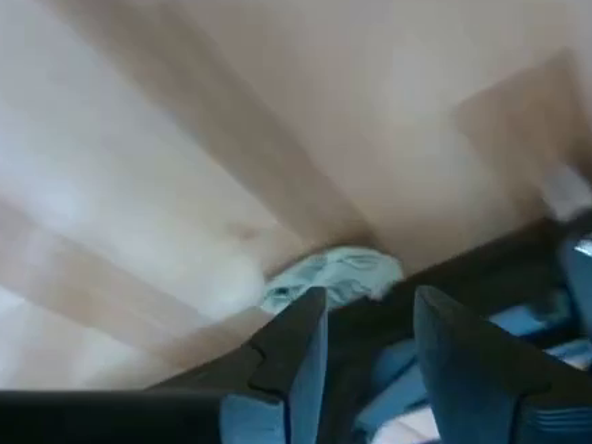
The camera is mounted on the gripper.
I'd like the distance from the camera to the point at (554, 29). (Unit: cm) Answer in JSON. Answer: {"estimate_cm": 9}
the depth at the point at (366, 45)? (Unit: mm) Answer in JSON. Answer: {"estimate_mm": 93}
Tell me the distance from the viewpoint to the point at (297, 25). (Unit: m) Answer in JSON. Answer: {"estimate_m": 0.09}
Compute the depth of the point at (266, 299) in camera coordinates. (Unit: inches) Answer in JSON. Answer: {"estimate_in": 6}
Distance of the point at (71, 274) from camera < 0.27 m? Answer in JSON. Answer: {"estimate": true}
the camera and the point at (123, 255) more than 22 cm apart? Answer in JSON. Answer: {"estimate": false}
